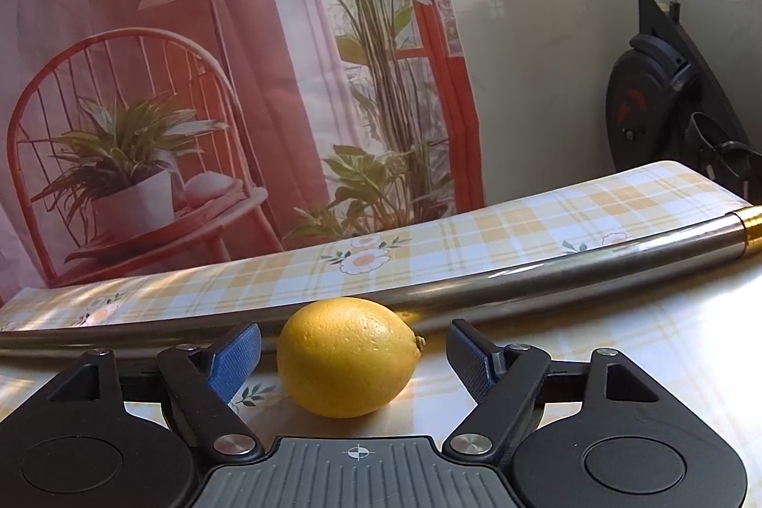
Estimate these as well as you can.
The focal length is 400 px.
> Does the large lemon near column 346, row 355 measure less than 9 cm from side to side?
yes
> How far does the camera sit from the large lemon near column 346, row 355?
roughly 156 mm
